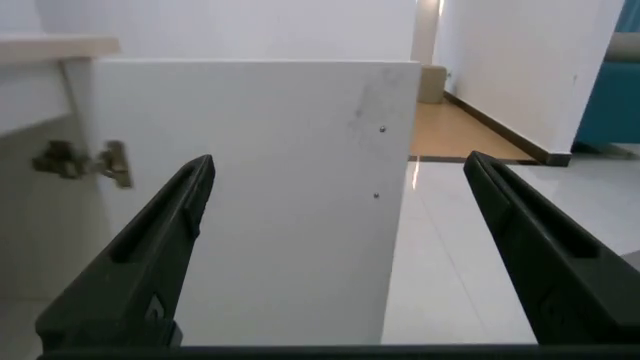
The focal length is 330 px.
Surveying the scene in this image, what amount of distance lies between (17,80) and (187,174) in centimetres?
31.1

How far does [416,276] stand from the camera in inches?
44.18

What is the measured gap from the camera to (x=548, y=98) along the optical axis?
2.175 m

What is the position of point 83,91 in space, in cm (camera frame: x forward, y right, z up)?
(36.2, -26.1, 10.3)

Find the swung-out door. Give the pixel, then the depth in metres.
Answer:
(280,190), 0.445 metres

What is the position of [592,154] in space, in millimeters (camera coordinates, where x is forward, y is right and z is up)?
(2601, 2192, 238)

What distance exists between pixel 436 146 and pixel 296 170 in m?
1.966

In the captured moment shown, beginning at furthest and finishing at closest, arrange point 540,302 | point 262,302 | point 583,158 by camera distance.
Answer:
point 583,158
point 262,302
point 540,302

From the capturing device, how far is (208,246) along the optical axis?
0.463 meters

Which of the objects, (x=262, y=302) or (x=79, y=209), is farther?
(x=262, y=302)

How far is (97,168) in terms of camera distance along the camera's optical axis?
39.6cm

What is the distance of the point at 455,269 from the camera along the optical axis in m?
1.180

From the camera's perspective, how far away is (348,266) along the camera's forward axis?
1.674 feet

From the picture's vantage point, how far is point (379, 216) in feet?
1.563

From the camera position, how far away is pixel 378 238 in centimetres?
49.2

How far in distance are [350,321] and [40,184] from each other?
0.485 m

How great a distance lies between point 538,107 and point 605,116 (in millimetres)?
436

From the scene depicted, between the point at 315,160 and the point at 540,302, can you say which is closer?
the point at 540,302
